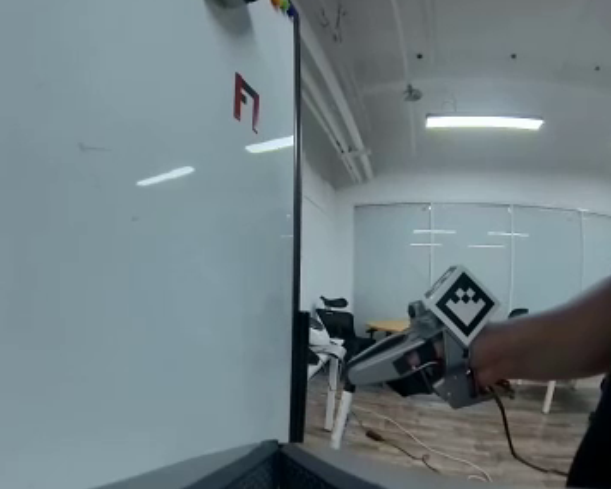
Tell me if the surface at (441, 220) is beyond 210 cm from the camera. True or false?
True.
